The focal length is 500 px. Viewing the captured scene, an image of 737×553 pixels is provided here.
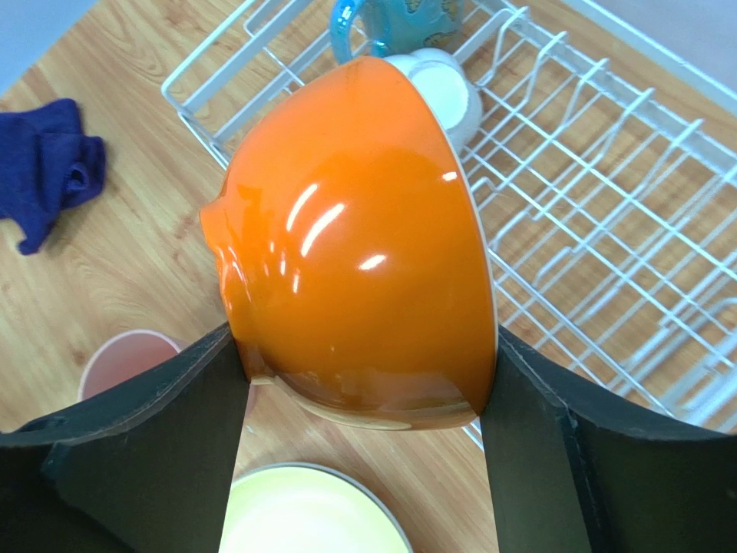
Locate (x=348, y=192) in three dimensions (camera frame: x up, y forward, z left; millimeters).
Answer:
(18, 104, 4)

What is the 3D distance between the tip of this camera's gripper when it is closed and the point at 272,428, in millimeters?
318

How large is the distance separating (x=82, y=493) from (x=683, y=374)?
0.413 m

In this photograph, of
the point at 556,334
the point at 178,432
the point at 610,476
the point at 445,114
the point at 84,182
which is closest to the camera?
the point at 610,476

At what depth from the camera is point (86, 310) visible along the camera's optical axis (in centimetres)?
50.1

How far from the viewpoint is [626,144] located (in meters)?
0.407

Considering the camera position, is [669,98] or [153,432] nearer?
[153,432]

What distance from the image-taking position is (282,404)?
1.430 ft

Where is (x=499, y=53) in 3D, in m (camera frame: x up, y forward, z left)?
(0.200, 0.442, -0.117)

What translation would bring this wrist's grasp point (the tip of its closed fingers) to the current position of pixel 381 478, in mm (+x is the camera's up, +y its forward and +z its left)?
(-149, 256, -14)

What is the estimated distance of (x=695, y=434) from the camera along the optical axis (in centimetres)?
6.6

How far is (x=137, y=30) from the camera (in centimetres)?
57.0

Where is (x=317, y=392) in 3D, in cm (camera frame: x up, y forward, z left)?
(-2.8, 11.8, 1.2)

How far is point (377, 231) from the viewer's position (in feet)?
0.339

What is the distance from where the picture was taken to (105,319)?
0.494 m

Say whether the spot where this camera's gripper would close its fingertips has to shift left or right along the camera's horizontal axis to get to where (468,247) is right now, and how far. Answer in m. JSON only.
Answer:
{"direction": "right", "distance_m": 0.024}

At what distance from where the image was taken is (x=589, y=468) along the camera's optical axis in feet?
0.219

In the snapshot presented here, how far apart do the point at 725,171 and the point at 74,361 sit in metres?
0.592

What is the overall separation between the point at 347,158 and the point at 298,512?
1.208 feet

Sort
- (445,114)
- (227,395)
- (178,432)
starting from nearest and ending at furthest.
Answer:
(178,432)
(227,395)
(445,114)

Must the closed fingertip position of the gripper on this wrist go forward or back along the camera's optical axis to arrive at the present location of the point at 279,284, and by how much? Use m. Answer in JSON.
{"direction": "back", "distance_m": 0.040}

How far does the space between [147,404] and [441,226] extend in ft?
0.214

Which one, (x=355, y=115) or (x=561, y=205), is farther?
(x=561, y=205)

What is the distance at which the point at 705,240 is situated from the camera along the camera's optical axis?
1.239 ft

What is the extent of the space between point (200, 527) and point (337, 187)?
77 mm

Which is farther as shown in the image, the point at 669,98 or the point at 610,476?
the point at 669,98
